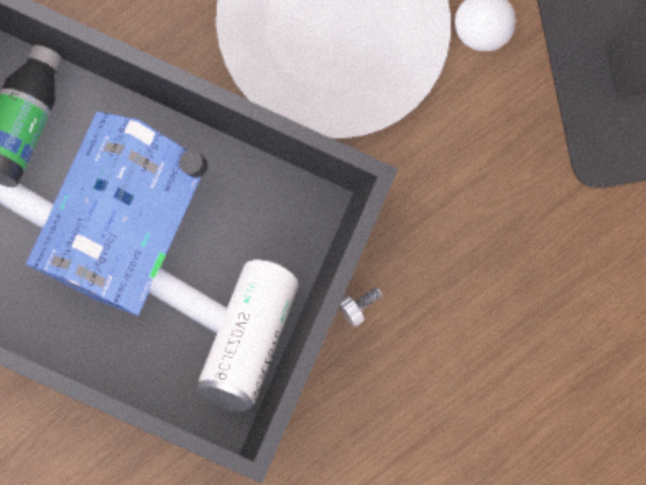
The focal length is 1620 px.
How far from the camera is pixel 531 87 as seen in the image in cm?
159.8

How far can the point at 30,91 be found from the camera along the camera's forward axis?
144.5cm

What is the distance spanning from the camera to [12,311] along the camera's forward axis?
149.2 centimetres

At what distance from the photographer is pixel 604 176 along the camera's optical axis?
1591 millimetres

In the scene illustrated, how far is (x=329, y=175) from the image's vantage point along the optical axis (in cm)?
152.3

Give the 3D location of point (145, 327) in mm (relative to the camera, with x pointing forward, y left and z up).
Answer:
(1511, 165, -80)

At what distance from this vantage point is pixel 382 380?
1547mm

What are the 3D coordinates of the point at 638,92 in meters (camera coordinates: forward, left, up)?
(1.584, -0.301, 0.144)

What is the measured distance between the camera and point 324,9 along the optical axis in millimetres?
1567

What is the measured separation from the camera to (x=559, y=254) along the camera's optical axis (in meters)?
1.587

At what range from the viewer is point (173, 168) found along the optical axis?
4.784 feet
